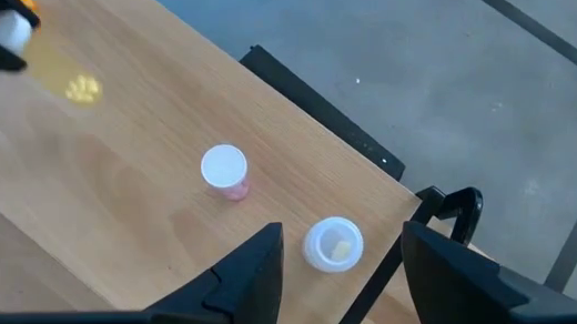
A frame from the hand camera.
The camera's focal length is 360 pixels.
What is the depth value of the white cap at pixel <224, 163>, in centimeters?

21.0

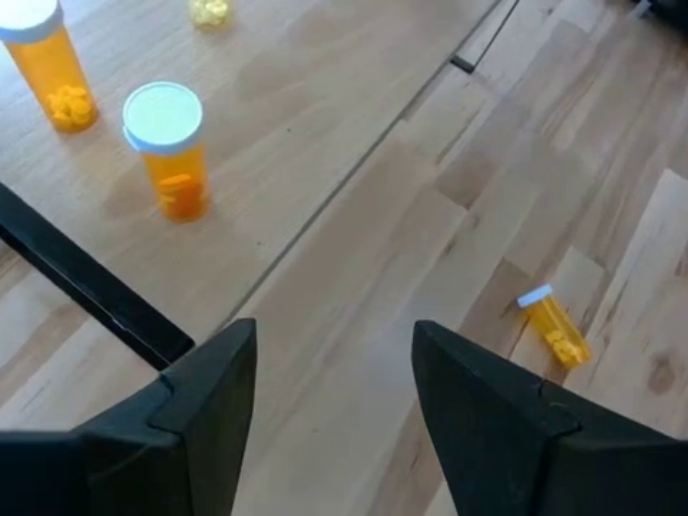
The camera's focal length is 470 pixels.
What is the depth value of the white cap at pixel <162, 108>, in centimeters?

15.5

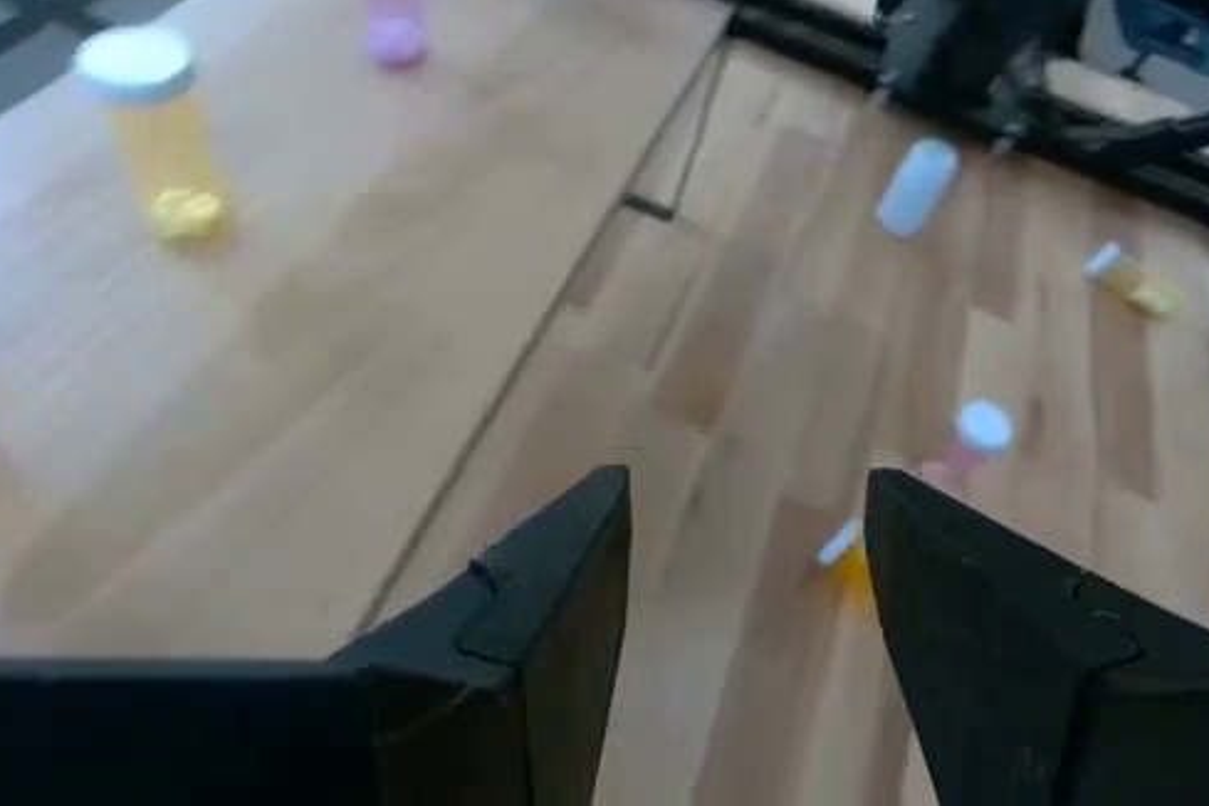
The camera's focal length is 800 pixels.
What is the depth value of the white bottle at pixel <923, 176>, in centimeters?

52.5

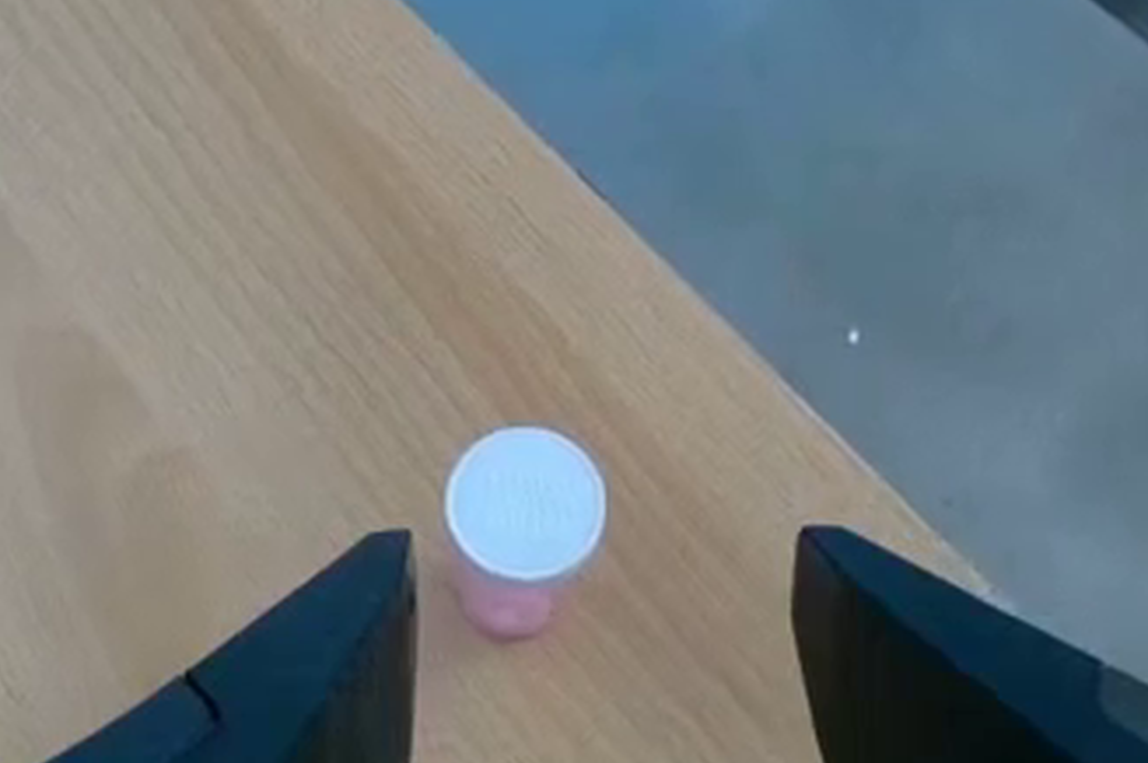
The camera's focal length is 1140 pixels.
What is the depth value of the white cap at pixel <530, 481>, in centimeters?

18.6

